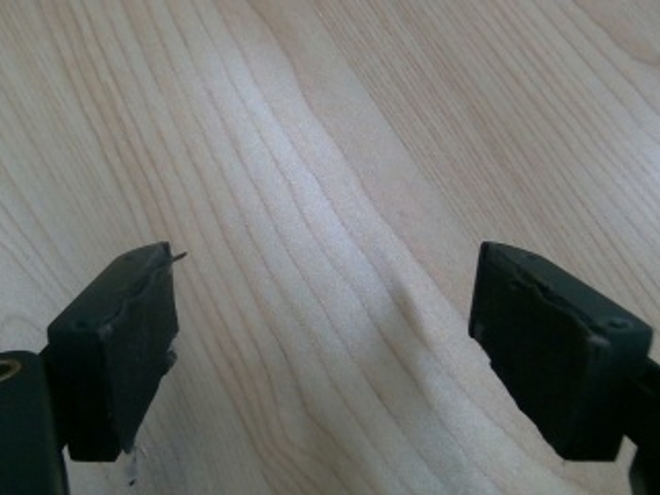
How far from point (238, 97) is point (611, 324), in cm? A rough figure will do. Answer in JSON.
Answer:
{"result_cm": 12}
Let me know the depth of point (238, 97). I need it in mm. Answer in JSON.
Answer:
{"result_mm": 144}
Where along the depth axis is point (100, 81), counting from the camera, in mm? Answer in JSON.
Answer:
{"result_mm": 139}
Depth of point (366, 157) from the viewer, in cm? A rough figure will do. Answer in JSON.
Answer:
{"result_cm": 14}
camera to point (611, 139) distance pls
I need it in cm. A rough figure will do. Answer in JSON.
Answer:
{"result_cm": 16}
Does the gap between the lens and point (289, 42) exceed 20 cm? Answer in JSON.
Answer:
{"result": false}
